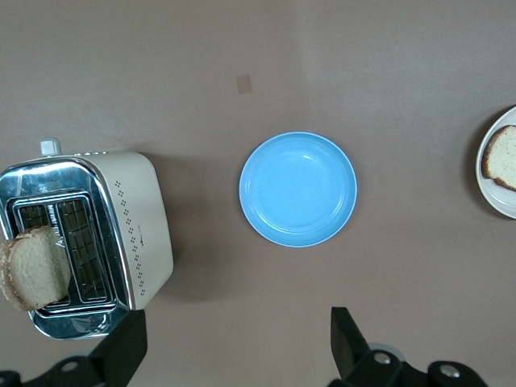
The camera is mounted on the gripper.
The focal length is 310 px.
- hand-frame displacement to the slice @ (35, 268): left: 27.4 centimeters, down: 4.7 centimeters, forward: 22.2 centimeters
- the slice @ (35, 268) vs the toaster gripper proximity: the toaster
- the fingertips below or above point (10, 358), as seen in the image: above
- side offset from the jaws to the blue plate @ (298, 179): right: 7.5 centimeters
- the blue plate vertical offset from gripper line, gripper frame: up: 5.9 centimeters
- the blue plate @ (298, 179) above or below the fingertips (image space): above
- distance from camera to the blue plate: 54.3 centimeters
